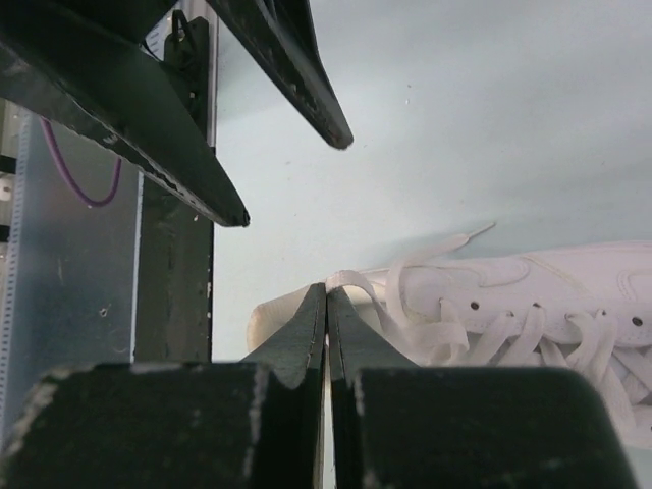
Looking through the camera, point (387, 176) is about 31 cm away.
Of point (415, 74) and point (601, 174), the shallower in depth is point (601, 174).
The distance between the lens and point (78, 303) is 53 cm.
Point (377, 140) is at a depth of 32 cm.
Depth-wise, of point (535, 374) and point (25, 216), the nearer is point (535, 374).
distance from point (78, 303) to point (377, 140) is roughly 46 cm
A string stretched from point (415, 74) to point (535, 374) would measure 31 cm.
Taking depth into account, point (25, 216) and point (601, 174) are 79 cm apart.
